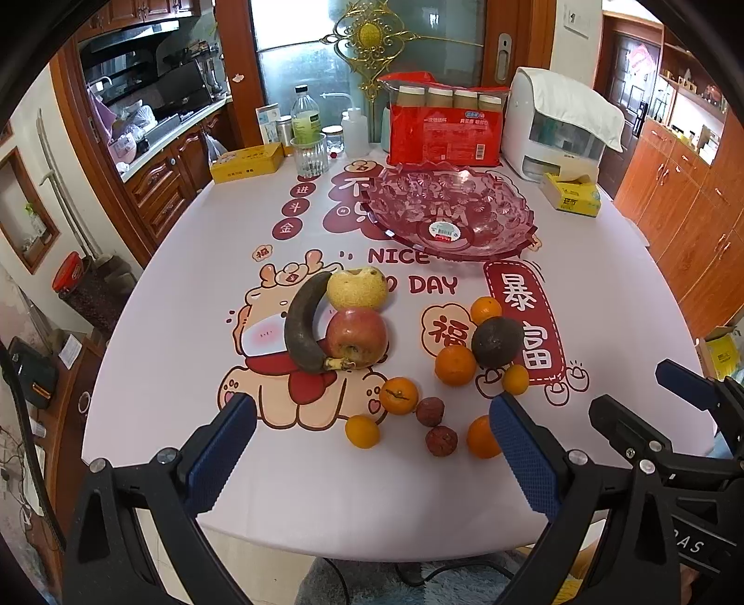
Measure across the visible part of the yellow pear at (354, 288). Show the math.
True size ~ 7.1 cm
Edge pixels: (326, 289), (386, 287)
Apparent size = sqrt((386 - 326)**2 + (289 - 287)**2) = 60 px
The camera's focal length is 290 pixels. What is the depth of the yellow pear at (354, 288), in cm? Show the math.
Distance from the camera = focal length * true size / apparent size = 290 * 7.1 / 60 = 34.3 cm
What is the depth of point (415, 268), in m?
0.41
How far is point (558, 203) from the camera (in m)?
0.50
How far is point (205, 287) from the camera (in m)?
0.41
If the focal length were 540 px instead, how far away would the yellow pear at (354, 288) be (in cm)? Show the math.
Distance from the camera = focal length * true size / apparent size = 540 * 7.1 / 60 = 63.9 cm
